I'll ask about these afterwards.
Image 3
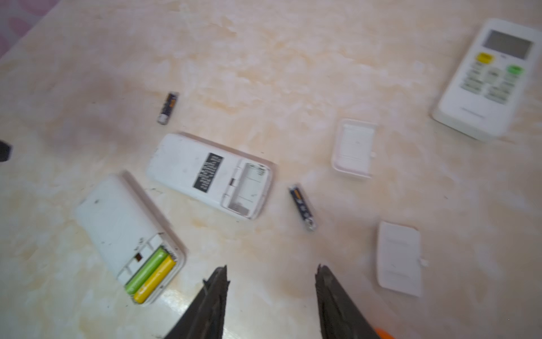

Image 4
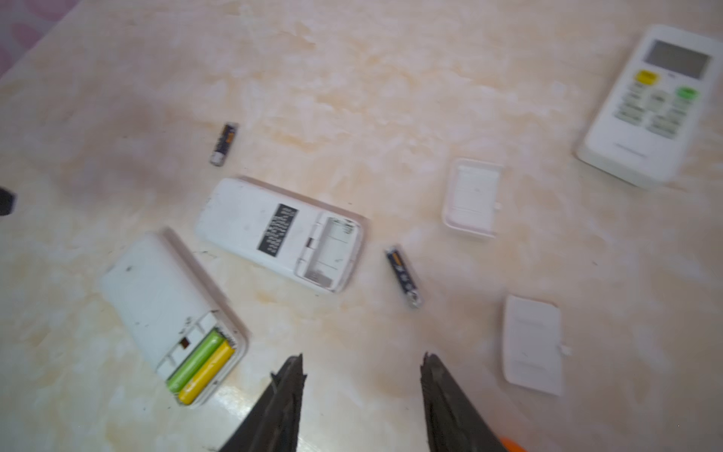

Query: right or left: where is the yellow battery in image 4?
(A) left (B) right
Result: A
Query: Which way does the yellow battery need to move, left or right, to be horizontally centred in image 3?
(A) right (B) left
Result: A
